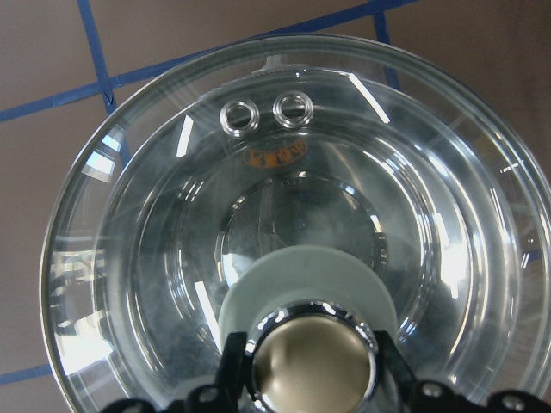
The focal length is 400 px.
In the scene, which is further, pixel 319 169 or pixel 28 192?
pixel 28 192

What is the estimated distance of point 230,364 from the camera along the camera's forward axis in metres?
0.130

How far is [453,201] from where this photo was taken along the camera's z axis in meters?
0.223

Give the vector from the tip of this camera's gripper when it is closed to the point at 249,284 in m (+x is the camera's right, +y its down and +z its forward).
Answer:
(-0.024, -0.027, 0.004)

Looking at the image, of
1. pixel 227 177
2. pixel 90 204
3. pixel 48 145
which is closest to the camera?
pixel 90 204

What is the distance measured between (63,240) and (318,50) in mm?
161

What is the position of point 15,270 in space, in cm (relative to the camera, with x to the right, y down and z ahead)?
(-24.8, 6.2, 36.9)

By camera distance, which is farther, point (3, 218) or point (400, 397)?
point (3, 218)

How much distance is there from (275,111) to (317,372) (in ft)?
0.453

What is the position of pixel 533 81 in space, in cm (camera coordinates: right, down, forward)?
(20.9, -10.2, 32.8)

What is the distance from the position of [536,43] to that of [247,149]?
0.871 ft

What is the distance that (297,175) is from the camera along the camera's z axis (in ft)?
0.855

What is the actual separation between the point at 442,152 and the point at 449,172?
1.2cm

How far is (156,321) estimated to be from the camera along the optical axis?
24.0 cm

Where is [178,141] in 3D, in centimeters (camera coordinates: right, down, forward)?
(-5.6, -3.4, 21.6)

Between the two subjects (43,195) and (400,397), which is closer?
(400,397)

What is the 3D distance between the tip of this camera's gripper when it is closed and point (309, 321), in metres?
0.031

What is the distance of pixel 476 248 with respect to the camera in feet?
0.731

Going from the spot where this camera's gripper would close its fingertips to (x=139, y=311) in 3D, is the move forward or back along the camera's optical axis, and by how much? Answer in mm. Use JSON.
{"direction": "forward", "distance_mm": 72}

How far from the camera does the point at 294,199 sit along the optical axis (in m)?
0.269

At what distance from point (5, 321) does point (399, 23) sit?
0.447 metres

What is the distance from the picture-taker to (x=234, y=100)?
0.210 metres

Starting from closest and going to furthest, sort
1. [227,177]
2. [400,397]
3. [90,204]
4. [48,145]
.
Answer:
1. [400,397]
2. [90,204]
3. [227,177]
4. [48,145]

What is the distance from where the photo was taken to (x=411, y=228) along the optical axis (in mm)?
253

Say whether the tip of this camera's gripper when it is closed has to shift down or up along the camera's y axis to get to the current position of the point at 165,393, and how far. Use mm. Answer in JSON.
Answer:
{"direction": "down", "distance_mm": 49}

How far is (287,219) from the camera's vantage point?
27.6cm

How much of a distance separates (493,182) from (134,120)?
0.604 feet
